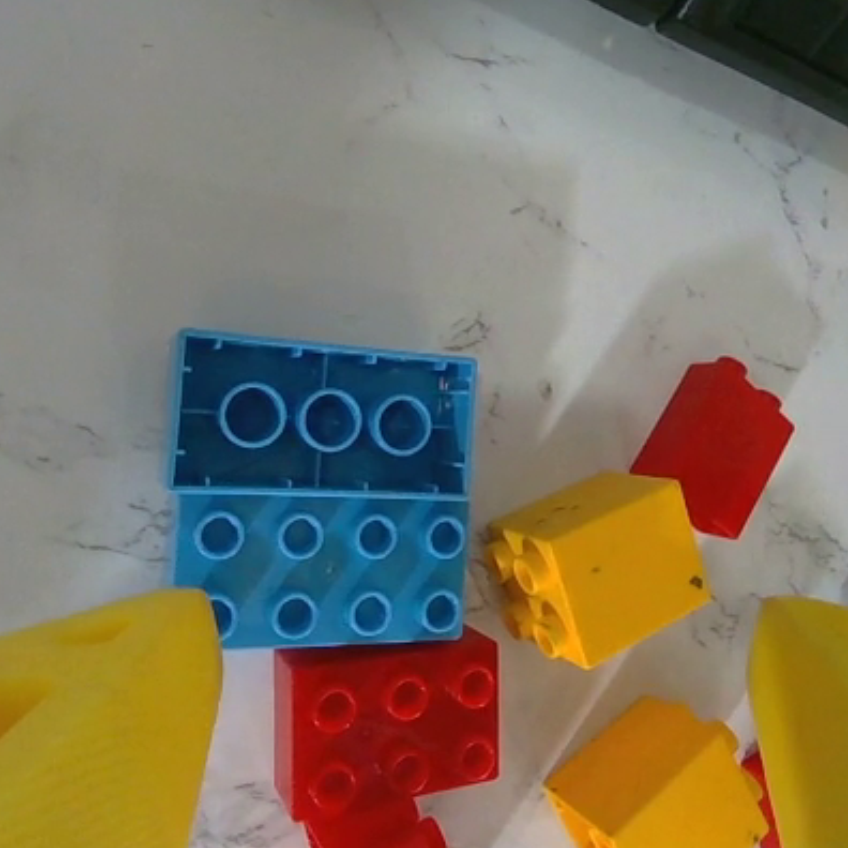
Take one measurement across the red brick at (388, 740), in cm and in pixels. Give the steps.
Real span ≈ 3.0 cm
Opposite edges: (377, 648), (395, 792)
Span in pixels = sqrt((395 - 377)^2 + (792 - 648)^2) = 145 px
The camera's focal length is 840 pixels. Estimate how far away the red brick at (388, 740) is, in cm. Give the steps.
Depth = focal length * real span / span in pixels = 840 * 3.0 / 145 = 17.4 cm
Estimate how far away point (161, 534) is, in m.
0.180
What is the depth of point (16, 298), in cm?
17.0
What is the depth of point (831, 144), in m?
0.270
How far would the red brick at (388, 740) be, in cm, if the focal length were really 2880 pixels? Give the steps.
Depth = focal length * real span / span in pixels = 2880 * 3.0 / 145 = 59.6 cm
